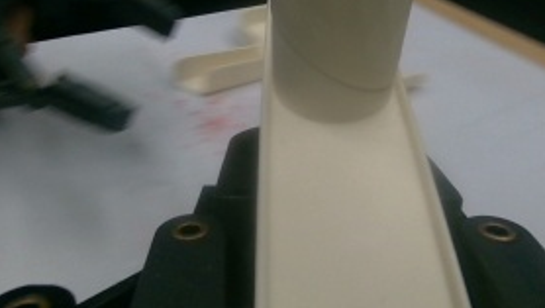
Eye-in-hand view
- depth of pixel [177, 16]
- Approximately 11 inches
- Could you figure out which of pixel [93, 281] and pixel [383, 75] is farther away?
- Pixel [93, 281]
- how far behind pixel [330, 122], depth-wise, is pixel [479, 114]?
- Approximately 10 inches
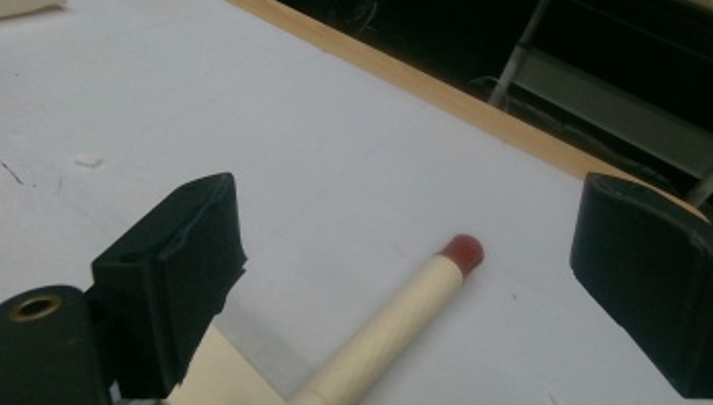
- depth of pixel [296, 153]
- Approximately 13 inches
- Could you figure out which of pixel [224, 124] and pixel [475, 282] is farther away?
- Pixel [224, 124]
- how far behind pixel [601, 221], depth-wise, is pixel [660, 153]?
- Approximately 53 inches
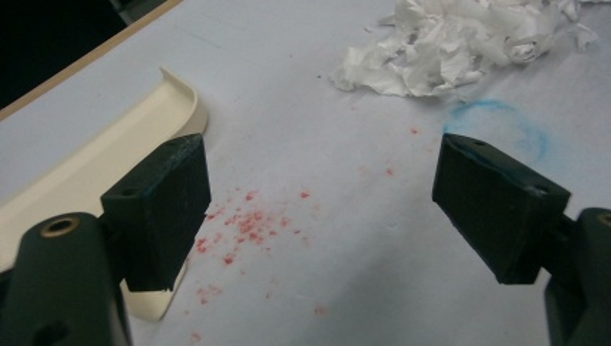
- depth of pixel [543, 69]
- Approximately 7 inches
- Could you figure out which of pixel [531, 277] and pixel [278, 281] is farther away?
- Pixel [278, 281]
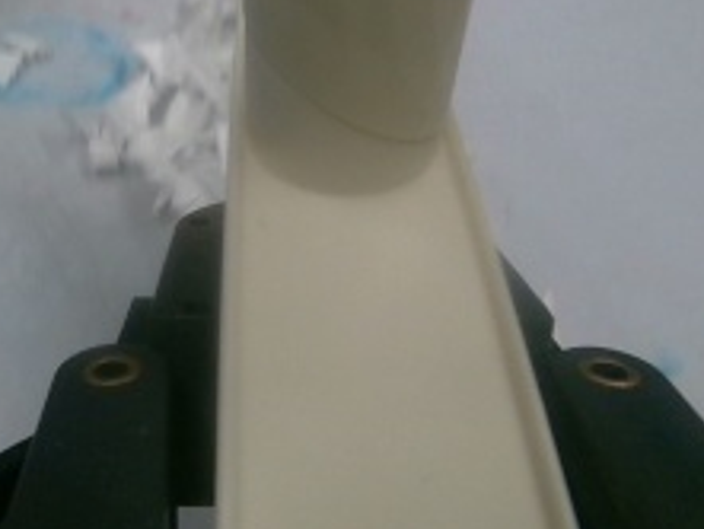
- depth of pixel [307, 434]
- Approximately 3 inches
- Could you figure out which of pixel [457, 304] and pixel [524, 259] is farther away?
- Pixel [524, 259]
